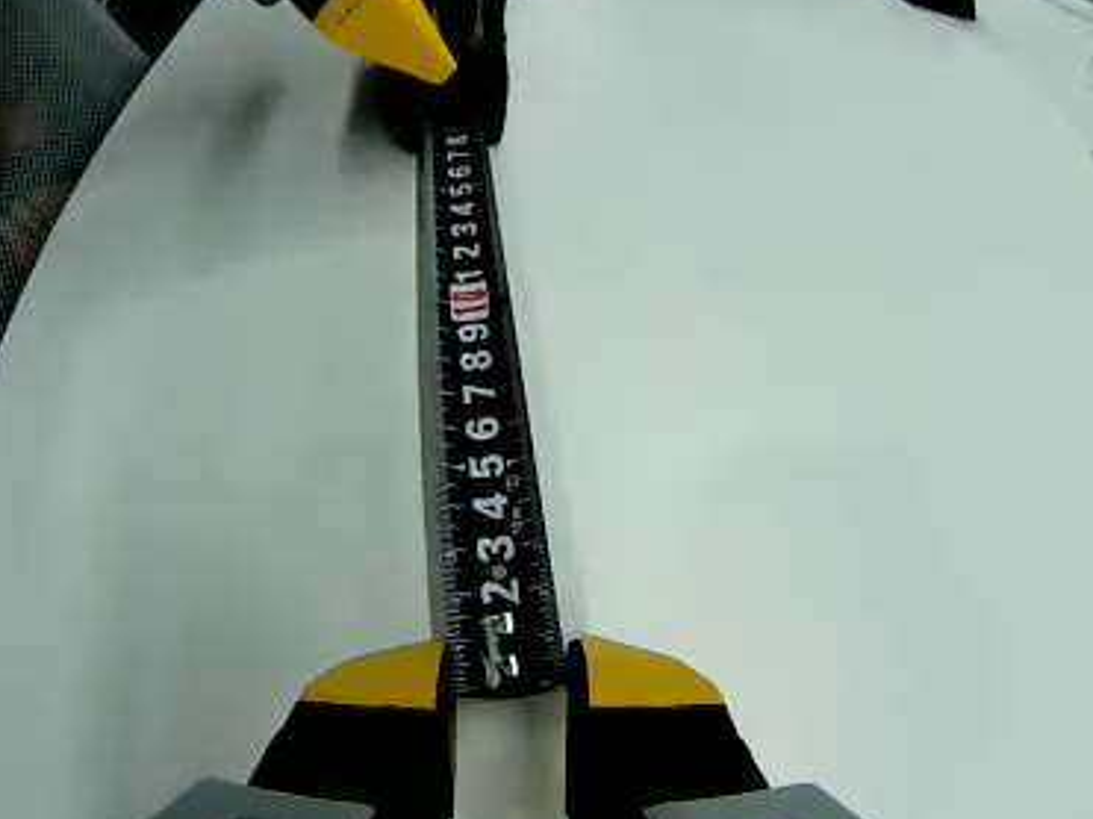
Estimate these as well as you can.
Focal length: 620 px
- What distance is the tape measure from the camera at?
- 0.121 metres
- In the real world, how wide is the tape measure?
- 0.022 metres
